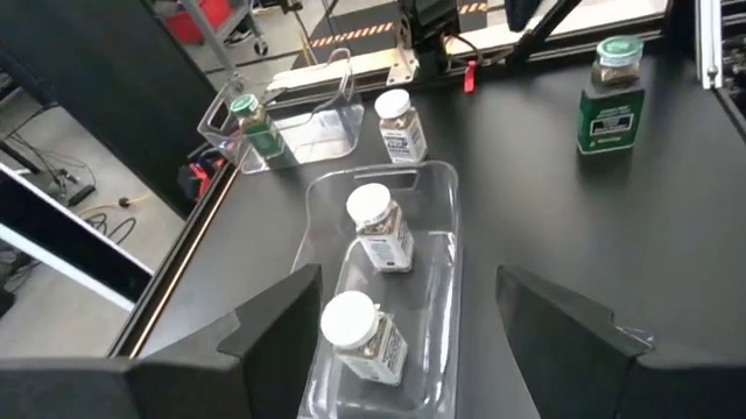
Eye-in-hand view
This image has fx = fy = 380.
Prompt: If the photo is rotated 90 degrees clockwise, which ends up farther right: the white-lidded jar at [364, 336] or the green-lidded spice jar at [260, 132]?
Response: the green-lidded spice jar

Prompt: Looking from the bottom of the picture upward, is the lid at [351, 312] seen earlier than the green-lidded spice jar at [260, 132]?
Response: yes

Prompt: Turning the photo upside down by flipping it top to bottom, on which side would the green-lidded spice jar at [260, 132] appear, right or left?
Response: left

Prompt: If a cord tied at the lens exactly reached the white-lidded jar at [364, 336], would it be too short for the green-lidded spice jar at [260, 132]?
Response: yes

